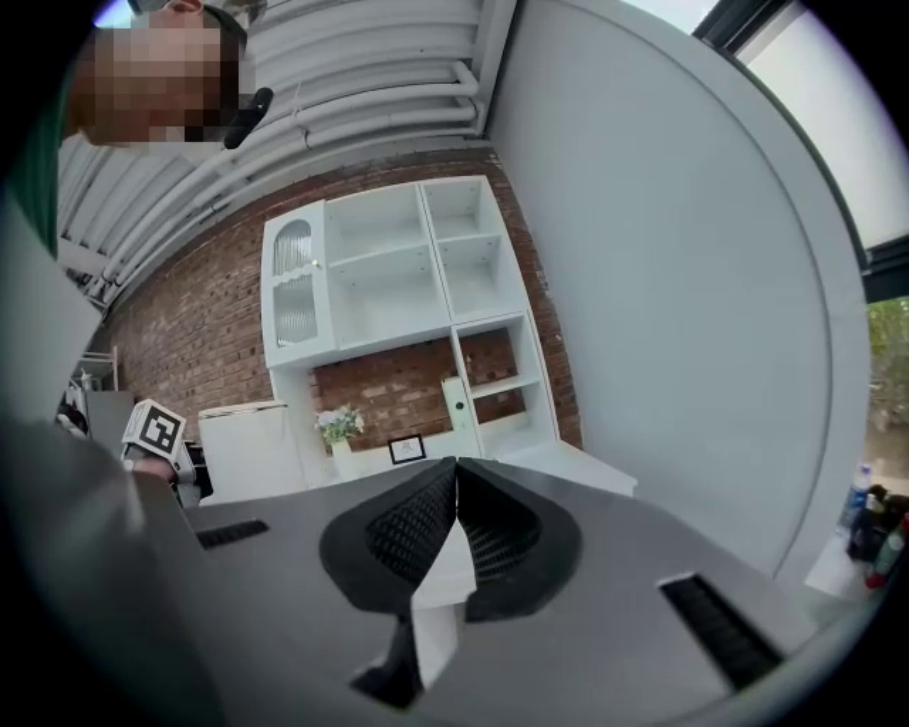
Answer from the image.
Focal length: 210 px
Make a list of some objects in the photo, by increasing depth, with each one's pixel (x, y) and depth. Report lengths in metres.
flower in white vase: [343, 423]; 0.723 m
white cabinet: [384, 269]; 0.843 m

